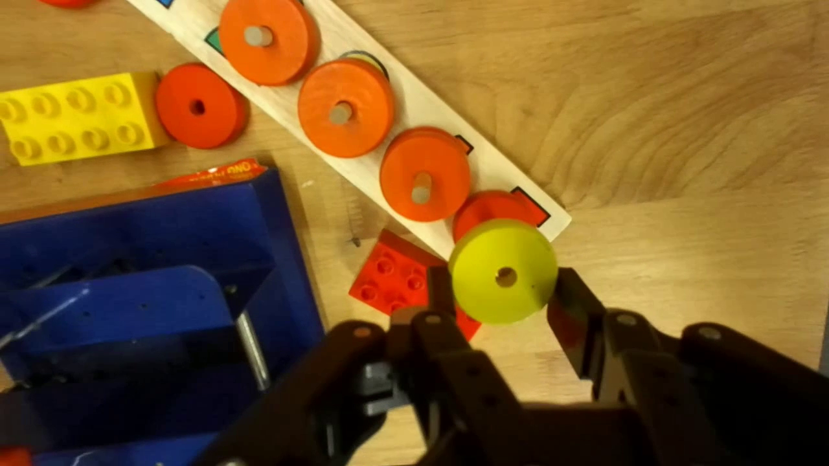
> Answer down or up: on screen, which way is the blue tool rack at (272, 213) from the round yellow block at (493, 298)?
up
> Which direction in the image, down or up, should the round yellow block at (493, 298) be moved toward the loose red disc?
up
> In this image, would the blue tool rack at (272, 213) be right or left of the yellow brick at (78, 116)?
right
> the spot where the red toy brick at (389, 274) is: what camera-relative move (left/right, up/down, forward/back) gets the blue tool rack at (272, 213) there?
right by 5 centimeters, then down by 3 centimeters, then forward by 1 centimeter
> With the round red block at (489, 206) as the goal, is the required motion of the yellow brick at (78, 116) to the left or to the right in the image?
right
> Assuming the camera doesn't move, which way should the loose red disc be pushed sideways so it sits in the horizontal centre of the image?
right
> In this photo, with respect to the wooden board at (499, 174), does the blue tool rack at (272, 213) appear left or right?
left
